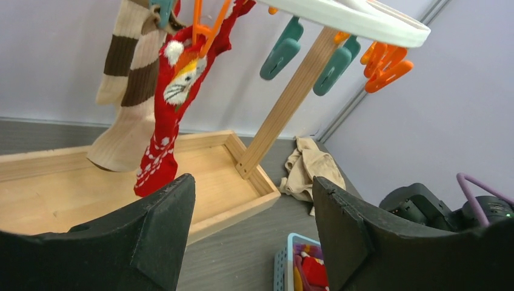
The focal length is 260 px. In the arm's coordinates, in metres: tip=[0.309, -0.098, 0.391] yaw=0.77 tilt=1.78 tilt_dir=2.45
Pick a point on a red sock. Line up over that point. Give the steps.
Red sock: at (184, 69)
Spot straight below the gripper: below the image
Offset right in the image ≈ -0.065 m
Offset up in the image ≈ 0.127 m
Image right, in the arm's axes = (cos(yaw), sin(yaw)) = (cos(0.77), sin(0.77)) = (0.718, 0.696)
Image up, in the arm's axes = (-sin(yaw), cos(yaw)) = (-0.696, 0.718)
Move = offset right × image right + offset up × image up = -0.065 × (0.718, 0.696) + 0.127 × (-0.696, 0.718) = (-0.135, 0.046) m
Target = tip + move = (0.309, -0.098) + (-0.135, 0.046) = (0.174, -0.052) m
Length of the move = √((-0.135)² + 0.046²) = 0.143 m
Lined up to begin with (within 0.02 m)? 0.143 ≥ 0.02, so no
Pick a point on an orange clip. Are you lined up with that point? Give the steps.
Orange clip: at (202, 30)
Spot straight below the gripper: below the image
Offset right in the image ≈ -0.062 m
Offset up in the image ≈ 0.133 m
Image right, in the arm's axes = (cos(yaw), sin(yaw)) = (cos(0.77), sin(0.77)) = (0.718, 0.696)
Image up, in the arm's axes = (-sin(yaw), cos(yaw)) = (-0.696, 0.718)
Move = offset right × image right + offset up × image up = -0.062 × (0.718, 0.696) + 0.133 × (-0.696, 0.718) = (-0.137, 0.052) m
Target = tip + move = (0.309, -0.098) + (-0.137, 0.052) = (0.172, -0.046) m
Length of the move = √((-0.137)² + 0.052²) = 0.147 m
Lined up (within 0.02 m)? 0.147 ≥ 0.02, so no
